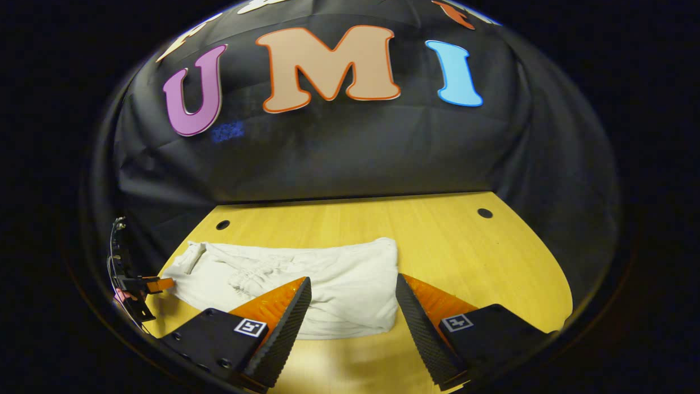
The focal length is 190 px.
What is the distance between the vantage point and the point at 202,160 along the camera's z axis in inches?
17.34

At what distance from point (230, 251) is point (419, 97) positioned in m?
0.66

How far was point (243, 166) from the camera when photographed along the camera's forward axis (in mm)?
479

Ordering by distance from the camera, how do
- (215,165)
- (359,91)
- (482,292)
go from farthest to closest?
1. (215,165)
2. (359,91)
3. (482,292)

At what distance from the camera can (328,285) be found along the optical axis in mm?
321

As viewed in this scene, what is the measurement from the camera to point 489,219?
48.3 centimetres

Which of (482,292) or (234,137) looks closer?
(482,292)

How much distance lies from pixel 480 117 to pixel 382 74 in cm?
32.5

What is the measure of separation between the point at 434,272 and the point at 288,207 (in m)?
0.50

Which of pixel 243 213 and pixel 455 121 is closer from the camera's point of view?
pixel 455 121

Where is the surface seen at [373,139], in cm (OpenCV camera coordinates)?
(6.0, -17.0, 44.9)

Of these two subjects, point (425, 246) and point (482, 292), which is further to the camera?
point (425, 246)

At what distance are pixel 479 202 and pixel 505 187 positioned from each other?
0.17 meters

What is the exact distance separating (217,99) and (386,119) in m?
0.47

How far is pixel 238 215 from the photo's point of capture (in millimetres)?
549

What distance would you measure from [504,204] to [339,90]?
742mm

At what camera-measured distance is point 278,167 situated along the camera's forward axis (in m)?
0.49

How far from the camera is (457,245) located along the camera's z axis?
0.41 meters

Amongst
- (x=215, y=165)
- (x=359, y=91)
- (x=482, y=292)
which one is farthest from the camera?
(x=215, y=165)

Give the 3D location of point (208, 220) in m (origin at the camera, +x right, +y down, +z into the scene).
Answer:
(-0.530, 0.093, 0.521)

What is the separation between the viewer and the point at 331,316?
25.6 cm

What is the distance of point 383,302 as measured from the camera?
10.86 inches

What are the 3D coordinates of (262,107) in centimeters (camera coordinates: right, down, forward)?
(-21.9, -25.9, 37.0)
